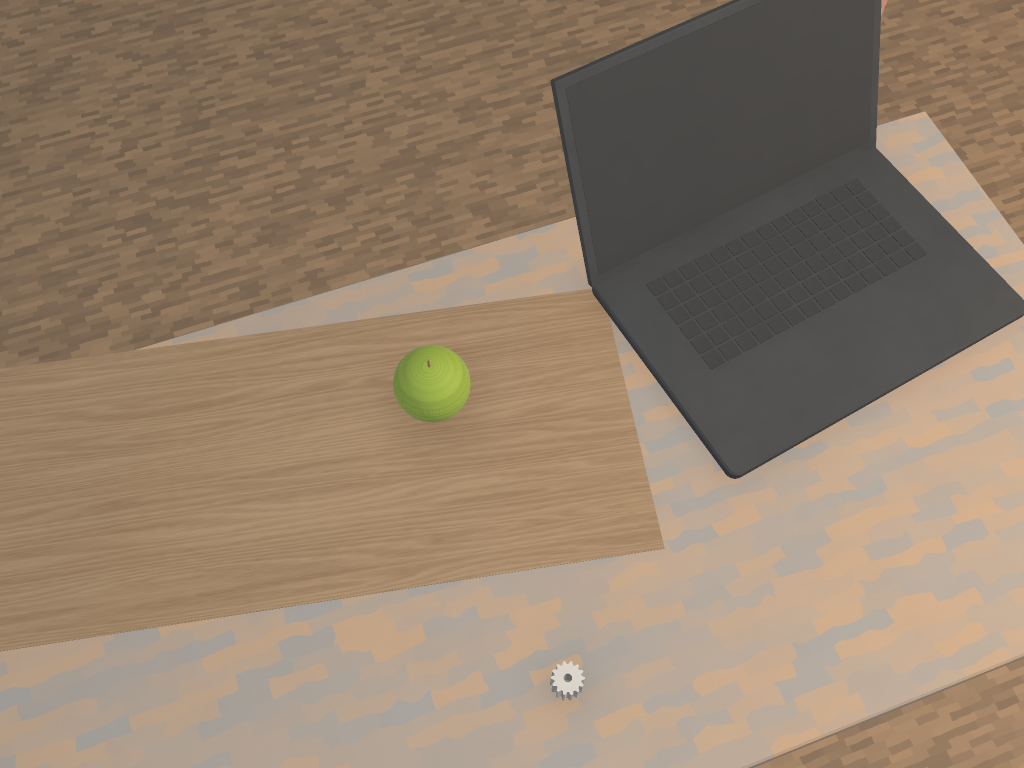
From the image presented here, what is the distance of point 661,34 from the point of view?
2.973 ft

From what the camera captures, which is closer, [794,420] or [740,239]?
[794,420]

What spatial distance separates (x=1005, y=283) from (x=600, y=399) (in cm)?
42.1

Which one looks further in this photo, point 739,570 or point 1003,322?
point 1003,322

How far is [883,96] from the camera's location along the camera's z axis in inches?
85.29

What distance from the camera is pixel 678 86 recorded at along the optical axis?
3.088 ft

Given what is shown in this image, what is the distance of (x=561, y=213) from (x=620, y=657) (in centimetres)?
129.2

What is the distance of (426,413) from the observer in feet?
3.035

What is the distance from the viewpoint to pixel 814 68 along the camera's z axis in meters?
1.006

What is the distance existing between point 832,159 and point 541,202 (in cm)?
100.1

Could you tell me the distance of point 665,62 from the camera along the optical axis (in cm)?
92.1

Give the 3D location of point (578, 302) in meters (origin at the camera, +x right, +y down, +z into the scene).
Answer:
(0.066, -0.081, 1.027)

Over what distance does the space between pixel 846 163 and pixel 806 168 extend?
0.053m

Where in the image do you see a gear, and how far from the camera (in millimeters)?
[569,675], 838 millimeters

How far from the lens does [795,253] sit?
1039 mm

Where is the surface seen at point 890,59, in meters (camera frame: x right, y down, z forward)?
(0.808, -0.693, 2.216)

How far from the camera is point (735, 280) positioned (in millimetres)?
1023

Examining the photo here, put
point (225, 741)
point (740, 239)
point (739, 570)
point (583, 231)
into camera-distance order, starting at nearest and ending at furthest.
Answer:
point (225, 741), point (739, 570), point (583, 231), point (740, 239)
